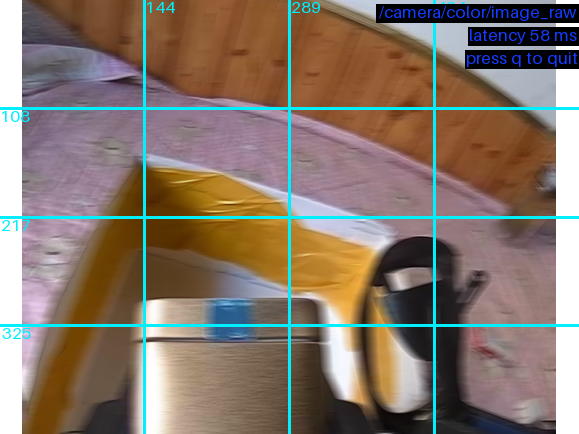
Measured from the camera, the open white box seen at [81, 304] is 22.0 cm away.
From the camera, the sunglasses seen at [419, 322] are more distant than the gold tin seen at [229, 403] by 5.0 cm.
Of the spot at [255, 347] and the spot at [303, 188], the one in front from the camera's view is the spot at [255, 347].
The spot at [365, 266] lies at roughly 34.5 cm from the camera.
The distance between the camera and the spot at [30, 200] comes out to 35.2 cm.
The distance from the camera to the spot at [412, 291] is 12.8 cm.
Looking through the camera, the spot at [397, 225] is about 55.6 cm away.
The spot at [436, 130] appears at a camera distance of 66.5 cm.
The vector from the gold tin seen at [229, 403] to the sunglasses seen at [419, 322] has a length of 7.8 cm.
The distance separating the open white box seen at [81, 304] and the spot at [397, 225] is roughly 45.4 cm.
